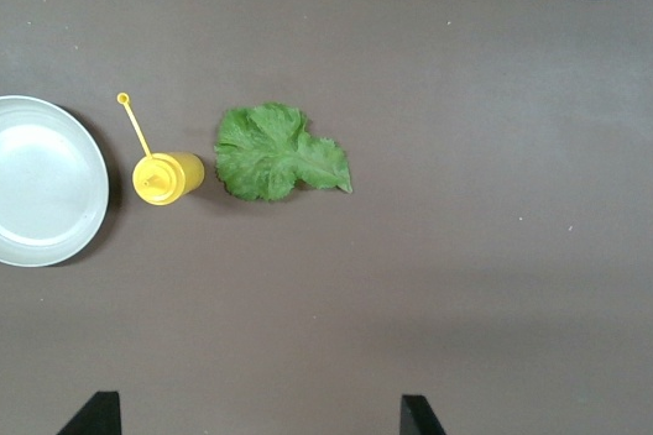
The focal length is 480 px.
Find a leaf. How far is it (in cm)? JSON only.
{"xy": [266, 150], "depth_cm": 56.3}
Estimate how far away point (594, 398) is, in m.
0.63
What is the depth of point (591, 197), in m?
0.58
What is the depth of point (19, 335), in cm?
60.7
